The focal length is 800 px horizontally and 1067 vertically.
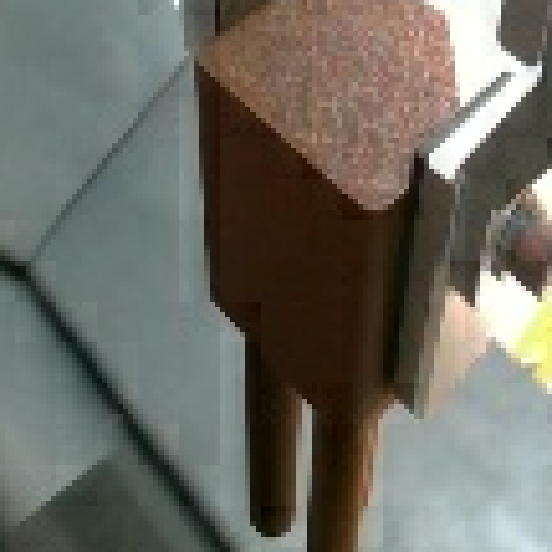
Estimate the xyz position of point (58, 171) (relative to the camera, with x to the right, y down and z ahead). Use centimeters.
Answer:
(-12.8, -4.5, 48.7)

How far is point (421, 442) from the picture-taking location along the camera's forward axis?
0.404 meters

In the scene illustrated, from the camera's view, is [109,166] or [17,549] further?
[109,166]

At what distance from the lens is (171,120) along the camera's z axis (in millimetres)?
564

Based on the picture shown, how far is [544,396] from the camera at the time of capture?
0.436 metres

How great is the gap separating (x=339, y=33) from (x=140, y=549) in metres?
0.131

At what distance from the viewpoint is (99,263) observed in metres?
0.464

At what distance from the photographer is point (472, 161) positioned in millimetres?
110

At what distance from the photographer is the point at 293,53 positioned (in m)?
0.130

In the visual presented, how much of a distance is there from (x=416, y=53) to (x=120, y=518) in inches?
5.51

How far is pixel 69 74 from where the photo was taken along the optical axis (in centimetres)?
50.4

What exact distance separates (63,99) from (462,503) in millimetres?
295

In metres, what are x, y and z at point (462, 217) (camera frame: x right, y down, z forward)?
(0.025, -0.006, 0.110)

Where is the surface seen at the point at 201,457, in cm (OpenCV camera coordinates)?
(-3.5, 6.6, 38.2)

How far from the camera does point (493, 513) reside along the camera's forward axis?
379 millimetres

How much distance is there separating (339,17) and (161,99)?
0.458m

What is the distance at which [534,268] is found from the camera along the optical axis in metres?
0.109
